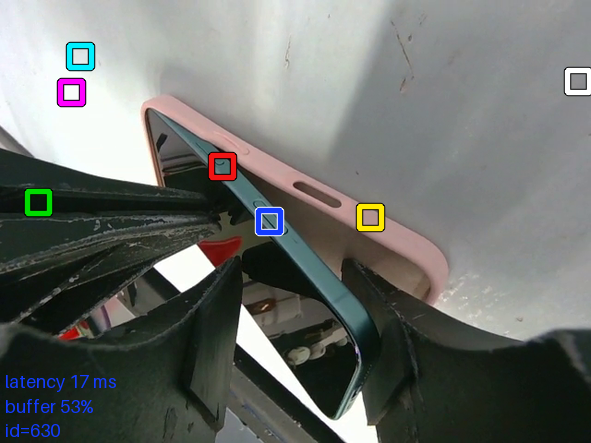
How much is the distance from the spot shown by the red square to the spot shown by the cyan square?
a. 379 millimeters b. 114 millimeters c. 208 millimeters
b

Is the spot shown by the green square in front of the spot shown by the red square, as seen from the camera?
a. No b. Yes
b

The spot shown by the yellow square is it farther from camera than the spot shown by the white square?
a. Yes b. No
a

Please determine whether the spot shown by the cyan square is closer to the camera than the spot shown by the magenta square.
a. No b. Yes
b

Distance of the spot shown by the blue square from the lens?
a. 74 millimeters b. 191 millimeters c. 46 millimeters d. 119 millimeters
d

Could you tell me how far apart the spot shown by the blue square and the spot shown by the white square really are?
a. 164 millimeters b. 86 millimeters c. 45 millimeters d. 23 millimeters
b

